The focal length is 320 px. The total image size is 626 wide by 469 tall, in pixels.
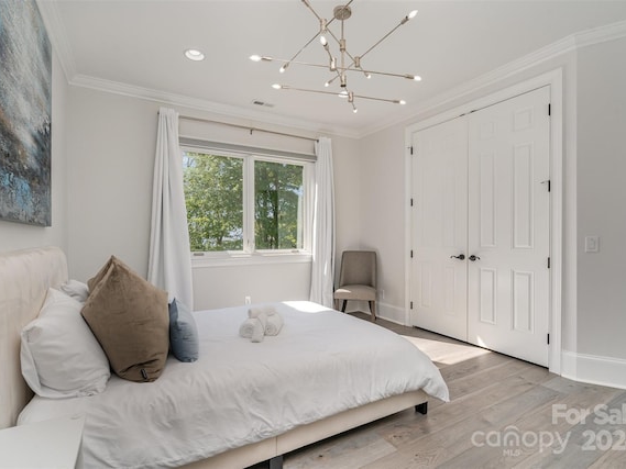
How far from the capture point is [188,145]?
3601mm

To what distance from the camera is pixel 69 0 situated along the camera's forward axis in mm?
2058

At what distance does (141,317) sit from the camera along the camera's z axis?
146 centimetres

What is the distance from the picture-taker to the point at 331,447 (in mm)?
1782

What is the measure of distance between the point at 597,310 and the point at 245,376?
2661 millimetres

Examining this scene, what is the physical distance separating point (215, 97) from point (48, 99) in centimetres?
169

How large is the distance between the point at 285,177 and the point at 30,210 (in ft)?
9.60

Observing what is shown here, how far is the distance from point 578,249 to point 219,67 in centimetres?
335

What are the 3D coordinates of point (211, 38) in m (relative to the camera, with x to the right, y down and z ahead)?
(-0.77, -1.50, 2.48)

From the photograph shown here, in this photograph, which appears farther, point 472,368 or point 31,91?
point 472,368

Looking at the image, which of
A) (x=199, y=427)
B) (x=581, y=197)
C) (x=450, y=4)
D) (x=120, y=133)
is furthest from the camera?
(x=120, y=133)

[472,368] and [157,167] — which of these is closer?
[472,368]

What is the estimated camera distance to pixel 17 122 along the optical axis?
1447 mm

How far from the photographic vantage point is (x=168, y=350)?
1660mm

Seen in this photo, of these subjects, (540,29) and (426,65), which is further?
(426,65)

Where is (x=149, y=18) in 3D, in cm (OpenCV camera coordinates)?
(-113, -149, 223)

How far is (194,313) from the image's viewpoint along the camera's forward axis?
8.53 ft

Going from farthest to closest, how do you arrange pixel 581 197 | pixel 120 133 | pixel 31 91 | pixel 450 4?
pixel 120 133 → pixel 581 197 → pixel 450 4 → pixel 31 91

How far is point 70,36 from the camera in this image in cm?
243

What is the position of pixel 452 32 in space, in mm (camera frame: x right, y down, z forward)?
(1031, -1495, 2397)

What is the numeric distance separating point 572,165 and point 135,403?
3270 mm

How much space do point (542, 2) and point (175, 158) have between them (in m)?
3.29

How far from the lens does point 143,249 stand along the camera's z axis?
3.37m
